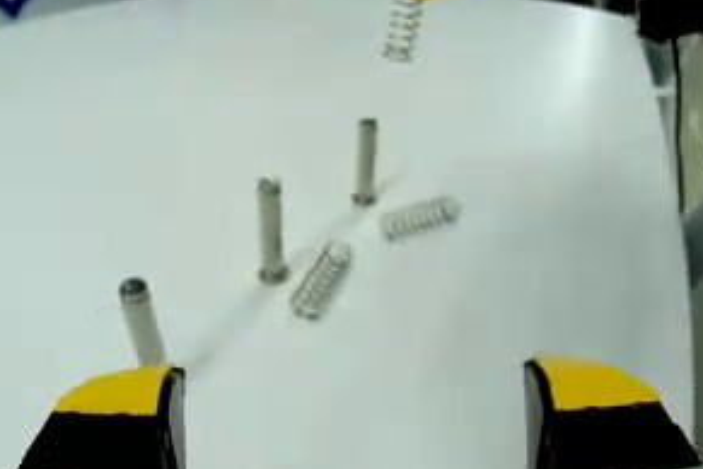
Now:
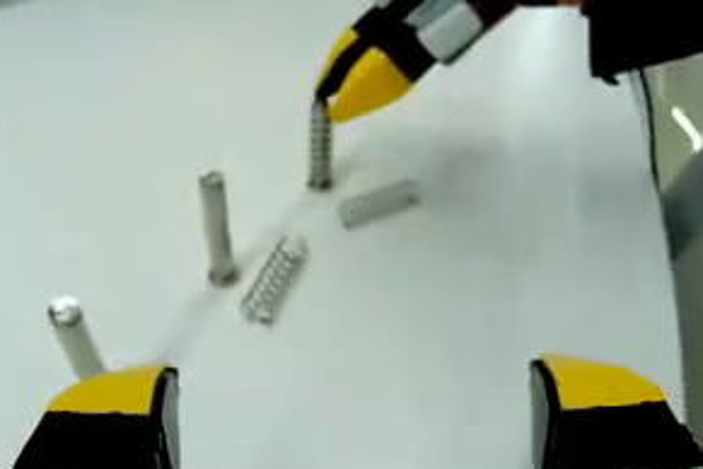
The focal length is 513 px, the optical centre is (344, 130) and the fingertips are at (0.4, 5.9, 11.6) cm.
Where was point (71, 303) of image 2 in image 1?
[140, 281]
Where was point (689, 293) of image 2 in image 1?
out of view
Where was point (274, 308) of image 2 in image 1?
[320, 306]
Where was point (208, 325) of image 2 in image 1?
[255, 320]
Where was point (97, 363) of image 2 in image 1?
[157, 344]
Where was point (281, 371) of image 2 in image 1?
[319, 371]
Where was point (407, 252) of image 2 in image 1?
[442, 265]
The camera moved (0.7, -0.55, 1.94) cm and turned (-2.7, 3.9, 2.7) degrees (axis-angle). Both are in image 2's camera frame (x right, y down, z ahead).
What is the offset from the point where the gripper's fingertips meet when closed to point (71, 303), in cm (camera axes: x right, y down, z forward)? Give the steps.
Same point in image 1: (140, 281)
Lens distortion: too large to triangulate
Depth ≈ 14.6 cm
Right of the camera ≈ -9.1 cm
Down from the camera ≈ 5.7 cm
From the fingertips = (right, down, depth) − fingertips = (-9.1, 5.7, 14.6) − (0.4, 5.9, 11.6) = (-9.5, -0.2, 3.0) cm
If I closed now, would that point be between the fingertips? no
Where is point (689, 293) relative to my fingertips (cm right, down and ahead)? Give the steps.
Same point in image 1: out of view, so can't triangulate
Depth ≈ 25.1 cm
Right of the camera ≈ 21.1 cm
Down from the camera ≈ 10.0 cm
From the fingertips = (right, down, depth) − fingertips = (21.1, 10.0, 25.1) − (0.4, 5.9, 11.6) = (20.7, 4.1, 13.5) cm
If I closed now, would that point be between the fingertips? no
